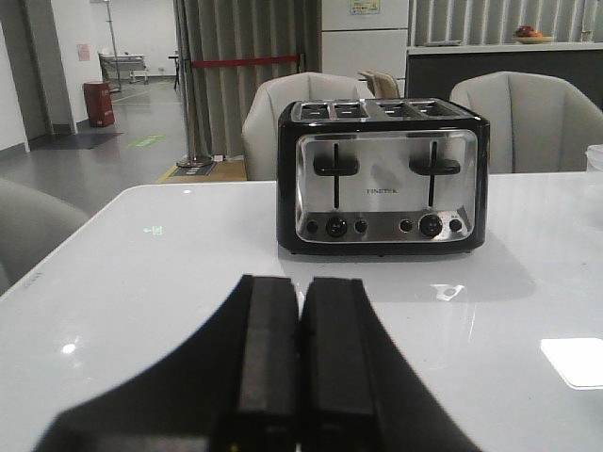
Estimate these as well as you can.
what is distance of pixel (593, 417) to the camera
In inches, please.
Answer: 13.4 inches from the camera.
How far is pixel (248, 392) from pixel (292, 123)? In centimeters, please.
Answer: approx 49.7 centimeters
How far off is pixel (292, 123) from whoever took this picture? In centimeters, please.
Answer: Roughly 55.5 centimeters.
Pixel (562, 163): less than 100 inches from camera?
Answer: yes
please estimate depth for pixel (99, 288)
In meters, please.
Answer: 0.544 meters, roughly.
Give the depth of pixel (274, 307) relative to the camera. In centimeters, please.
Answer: Estimated at 10.1 centimeters.
